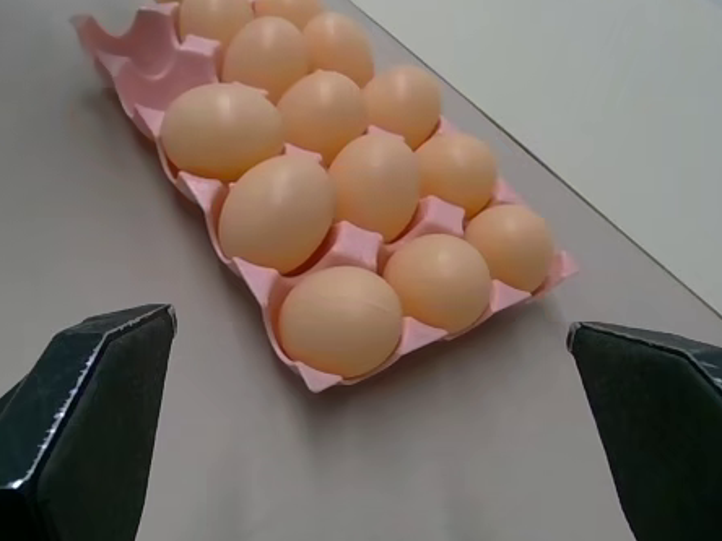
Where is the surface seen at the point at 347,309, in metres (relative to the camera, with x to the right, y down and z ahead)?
(-0.005, 0.013, 0.214)

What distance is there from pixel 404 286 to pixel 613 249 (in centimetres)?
15.9

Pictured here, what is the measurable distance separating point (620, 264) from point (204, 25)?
24.6cm

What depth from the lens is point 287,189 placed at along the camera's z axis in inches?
9.42

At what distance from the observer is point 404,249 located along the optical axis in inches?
9.98

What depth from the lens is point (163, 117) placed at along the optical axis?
0.28 metres

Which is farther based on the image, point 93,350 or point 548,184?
point 548,184

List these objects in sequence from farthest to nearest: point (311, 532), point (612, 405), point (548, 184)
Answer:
point (548, 184)
point (311, 532)
point (612, 405)

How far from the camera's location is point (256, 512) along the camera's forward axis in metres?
0.20

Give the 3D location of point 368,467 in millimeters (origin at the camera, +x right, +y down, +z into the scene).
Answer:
(2, 67, 218)

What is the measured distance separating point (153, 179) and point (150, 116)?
0.03 m

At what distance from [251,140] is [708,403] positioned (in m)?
0.21

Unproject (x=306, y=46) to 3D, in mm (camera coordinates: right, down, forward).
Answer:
(-28, -115, 330)

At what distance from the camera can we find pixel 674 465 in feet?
0.25

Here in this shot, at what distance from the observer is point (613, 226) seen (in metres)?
0.36

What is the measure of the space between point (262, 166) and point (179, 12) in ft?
0.46

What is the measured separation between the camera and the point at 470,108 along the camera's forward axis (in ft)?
1.34

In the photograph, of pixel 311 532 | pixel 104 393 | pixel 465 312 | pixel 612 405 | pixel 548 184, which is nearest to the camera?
pixel 104 393

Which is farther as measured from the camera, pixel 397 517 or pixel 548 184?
pixel 548 184

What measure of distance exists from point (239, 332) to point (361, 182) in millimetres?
77

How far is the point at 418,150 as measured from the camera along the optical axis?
0.30 meters

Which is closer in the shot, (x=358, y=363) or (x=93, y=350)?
(x=93, y=350)

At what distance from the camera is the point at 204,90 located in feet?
0.85
